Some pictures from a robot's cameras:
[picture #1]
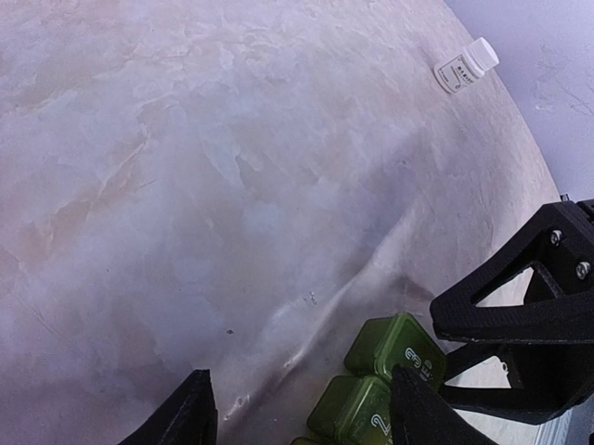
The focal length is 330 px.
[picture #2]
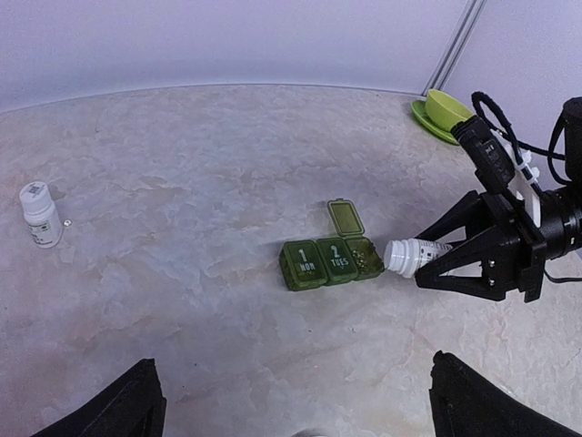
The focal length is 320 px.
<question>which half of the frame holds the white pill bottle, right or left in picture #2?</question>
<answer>left</answer>
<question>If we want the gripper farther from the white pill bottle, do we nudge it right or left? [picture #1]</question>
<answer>left</answer>
